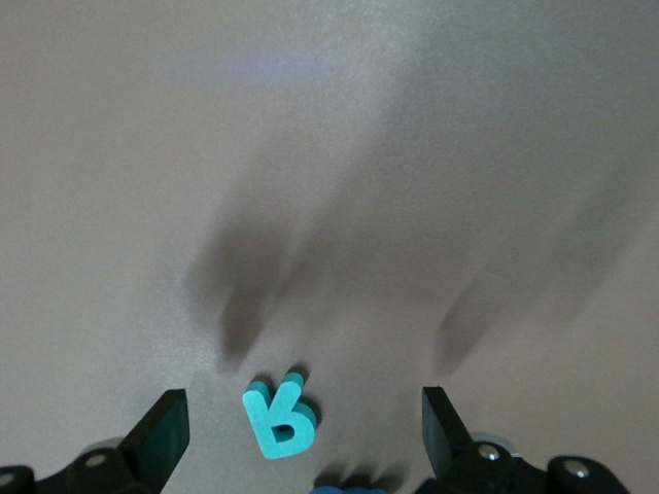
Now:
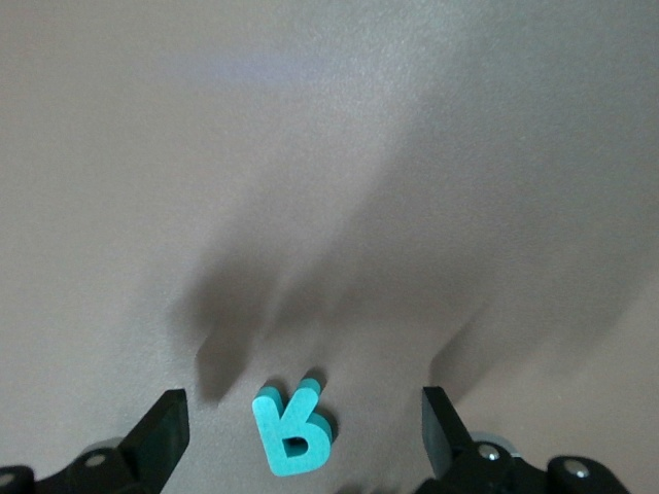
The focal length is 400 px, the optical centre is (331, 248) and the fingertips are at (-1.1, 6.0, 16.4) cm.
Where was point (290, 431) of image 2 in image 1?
[278, 420]
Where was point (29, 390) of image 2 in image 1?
[39, 393]
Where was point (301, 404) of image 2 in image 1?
[286, 395]
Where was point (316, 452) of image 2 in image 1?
[302, 437]
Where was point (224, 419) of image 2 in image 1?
[219, 411]
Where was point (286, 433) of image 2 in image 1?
[274, 422]
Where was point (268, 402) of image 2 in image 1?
[256, 396]
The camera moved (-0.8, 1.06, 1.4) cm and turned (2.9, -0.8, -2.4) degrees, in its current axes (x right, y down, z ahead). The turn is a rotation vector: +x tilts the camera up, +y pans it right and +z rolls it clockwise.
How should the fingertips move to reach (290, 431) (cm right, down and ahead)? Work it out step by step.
Same point in image 1: (278, 420)
Lens distortion: small, but the shift is too small to rely on once the turn is undone
Depth by eye ≈ 14.8 cm
Right of the camera = (x - centre x) · depth / focal length = (290 - 331) · 14.8 / 400 = -1.5 cm
Down from the camera = (y - centre y) · depth / focal length = (431 - 248) · 14.8 / 400 = 6.8 cm
From the fingertips = (right, down, depth) - fingertips = (-1.5, 6.8, 14.8) - (-1.1, 6.0, 16.4) = (-0.4, 0.8, -1.6) cm
If I closed now, would that point be between the fingertips? yes
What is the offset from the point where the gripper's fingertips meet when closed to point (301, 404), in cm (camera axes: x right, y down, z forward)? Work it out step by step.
Same point in image 1: (286, 395)
Lens distortion: small
With the camera's turn undone = (286, 395) rotated by (-2.9, 0.8, 2.4) degrees = (284, 416)
Disparity in x = 284 - 301 = -17 px
Pixels from centre = 284 - 331 = -47 px
Depth = (focal length · move right - pixels from centre · move ahead) / disparity = (400 · (-0.8) - (-47) · 1.4) / (-17) = (-320 - (-65.8)) / (-17) = -254.2 / (-17) = 15.0 cm
Right of the camera = (x - centre x) · depth / focal length = (301 - 331) · 15.0 / 400 = -1.1 cm
Down from the camera = (y - centre y) · depth / focal length = (404 - 248) · 15.0 / 400 = 5.8 cm
From the fingertips = (right, down, depth) - fingertips = (-1.1, 5.8, 15.0) - (-1.1, 6.0, 16.4) = (0.0, -0.2, -1.4) cm
If I closed now, would that point be between the fingertips? yes
